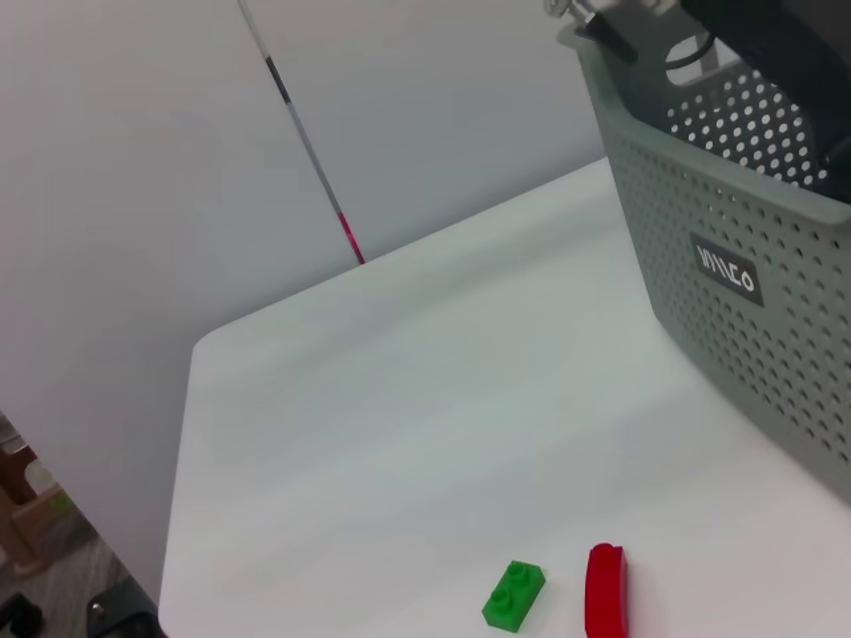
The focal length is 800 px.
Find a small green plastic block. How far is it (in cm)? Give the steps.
Position in the image: (509, 604)
Endpoints: (497, 586), (530, 605)
Size in pixels = √((530 − 497)² + (605 − 586)²) = 38 px
True size ≈ 1.7 cm
Depth = focal length × true size ÷ size in pixels = 800 × 1.7 ÷ 38 = 35.8 cm
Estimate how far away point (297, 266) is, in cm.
81.4
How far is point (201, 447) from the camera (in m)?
0.615
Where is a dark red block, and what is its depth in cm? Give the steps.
Position in the image: (607, 561)
Endpoints: (585, 590), (626, 590)
Size in pixels = 626 − 585 = 41 px
True size ≈ 1.7 cm
Depth = focal length × true size ÷ size in pixels = 800 × 1.7 ÷ 41 = 33.2 cm
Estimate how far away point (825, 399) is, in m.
0.322
